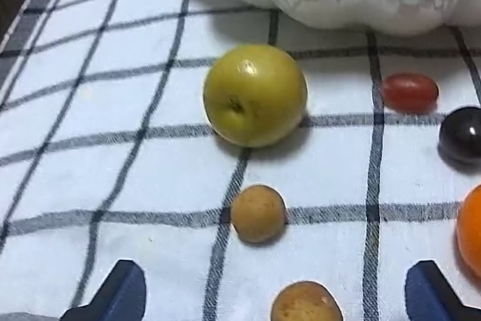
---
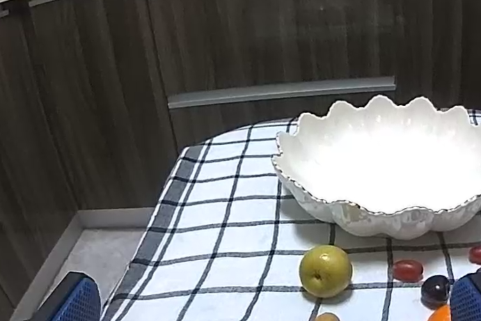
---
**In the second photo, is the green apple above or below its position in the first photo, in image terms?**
below

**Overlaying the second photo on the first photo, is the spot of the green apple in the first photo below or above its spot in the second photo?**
above

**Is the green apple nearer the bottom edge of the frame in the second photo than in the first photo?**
yes

